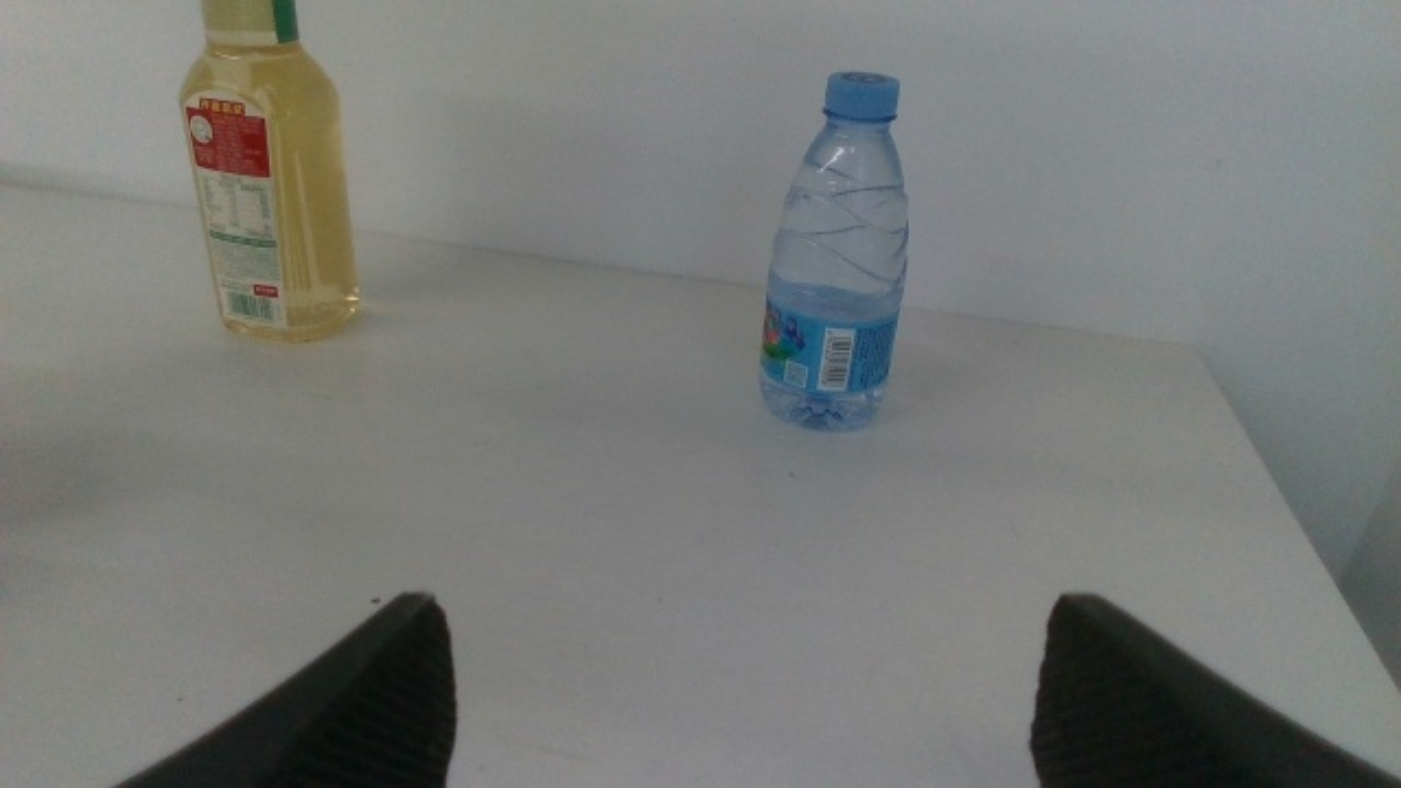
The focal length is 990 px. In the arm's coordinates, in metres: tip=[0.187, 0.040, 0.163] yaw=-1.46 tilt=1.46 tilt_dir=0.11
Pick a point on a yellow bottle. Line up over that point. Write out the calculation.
Yellow bottle: at (270, 184)
Spot straight below the gripper: below the image
Offset right in the image ≈ -0.214 m
Offset up in the image ≈ 0.382 m
Image right, in the arm's axes = (cos(yaw), sin(yaw)) = (cos(-1.46), sin(-1.46)) = (0.111, -0.994)
Image up, in the arm's axes = (-sin(yaw), cos(yaw)) = (0.994, 0.111)
Move = offset right × image right + offset up × image up = -0.214 × (0.111, -0.994) + 0.382 × (0.994, 0.111) = (0.356, 0.255) m
Goal = tip + move = (0.187, 0.040) + (0.356, 0.255) = (0.543, 0.295) m
Distance to move = √(0.356² + 0.255²) = 0.438 m
Lined up already (within 0.02 m)? 0.438 ≥ 0.02, so no
